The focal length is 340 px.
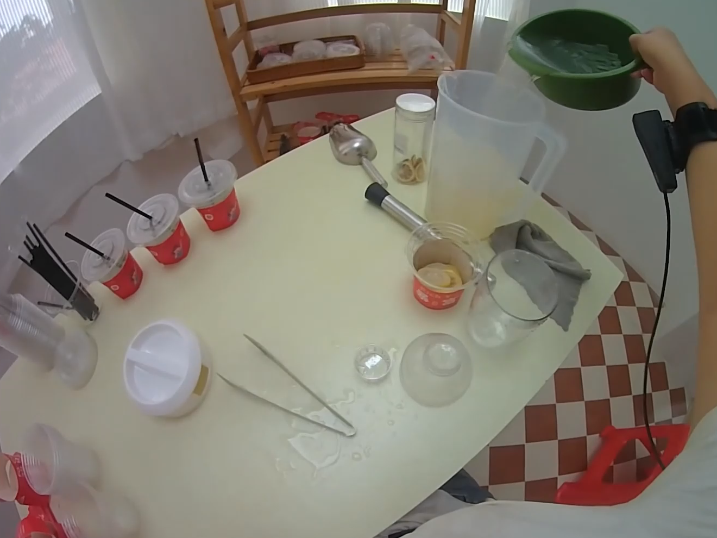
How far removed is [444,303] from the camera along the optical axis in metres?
0.415

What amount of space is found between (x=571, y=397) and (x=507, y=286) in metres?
0.958

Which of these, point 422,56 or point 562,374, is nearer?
point 422,56

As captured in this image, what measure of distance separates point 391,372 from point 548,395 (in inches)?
38.50

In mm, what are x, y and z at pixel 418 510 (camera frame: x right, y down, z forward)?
(81, 329, 365)

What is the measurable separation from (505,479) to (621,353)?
0.790m

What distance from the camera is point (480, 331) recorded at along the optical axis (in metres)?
0.415

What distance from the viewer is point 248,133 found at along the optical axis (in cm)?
96.8

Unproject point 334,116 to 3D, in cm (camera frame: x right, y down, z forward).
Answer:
(-10.0, -61.9, 125.1)

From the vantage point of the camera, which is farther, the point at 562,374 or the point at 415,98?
the point at 562,374

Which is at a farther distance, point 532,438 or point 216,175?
point 532,438

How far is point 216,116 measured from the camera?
44.48 inches

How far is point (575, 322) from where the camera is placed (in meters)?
0.416

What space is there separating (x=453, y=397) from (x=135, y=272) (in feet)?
1.707

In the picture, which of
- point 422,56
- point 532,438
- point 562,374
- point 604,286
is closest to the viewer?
point 604,286

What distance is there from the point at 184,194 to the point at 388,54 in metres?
0.842

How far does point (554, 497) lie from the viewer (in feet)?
2.693

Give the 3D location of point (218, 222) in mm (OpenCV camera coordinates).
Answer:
(-230, -80, 514)

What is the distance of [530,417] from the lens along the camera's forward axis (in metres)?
1.000

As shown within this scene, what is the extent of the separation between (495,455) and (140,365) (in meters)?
1.090

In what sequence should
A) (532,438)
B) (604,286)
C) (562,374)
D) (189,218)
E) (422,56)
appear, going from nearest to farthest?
1. (604,286)
2. (189,218)
3. (422,56)
4. (532,438)
5. (562,374)

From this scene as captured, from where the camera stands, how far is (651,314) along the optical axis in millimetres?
1159

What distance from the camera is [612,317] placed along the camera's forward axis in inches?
47.16
